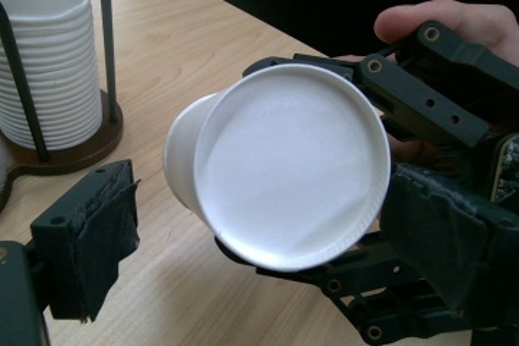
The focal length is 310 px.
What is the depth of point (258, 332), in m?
0.192
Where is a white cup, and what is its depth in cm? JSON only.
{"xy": [277, 147], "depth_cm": 7.9}
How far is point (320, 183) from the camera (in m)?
0.080
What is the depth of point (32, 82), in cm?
19.0
